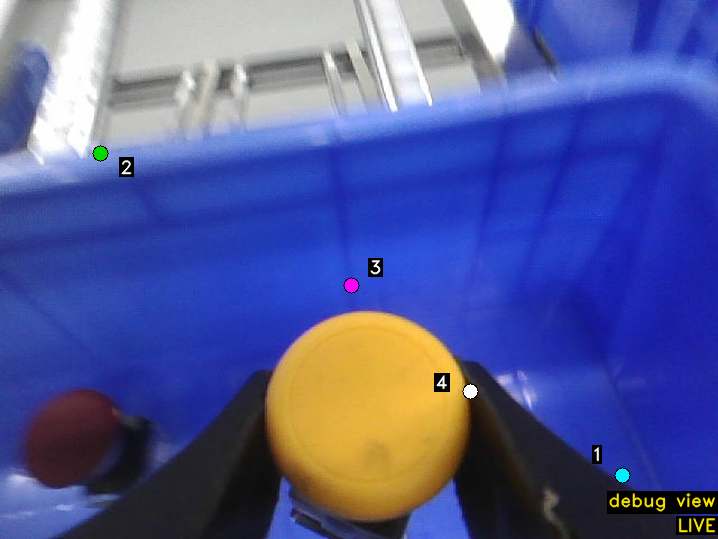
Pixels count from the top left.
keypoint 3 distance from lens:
10.9 inches
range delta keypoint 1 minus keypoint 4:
6.8 inches
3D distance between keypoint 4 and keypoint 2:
6.4 inches
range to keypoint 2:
7.9 inches
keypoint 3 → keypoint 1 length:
6.4 inches
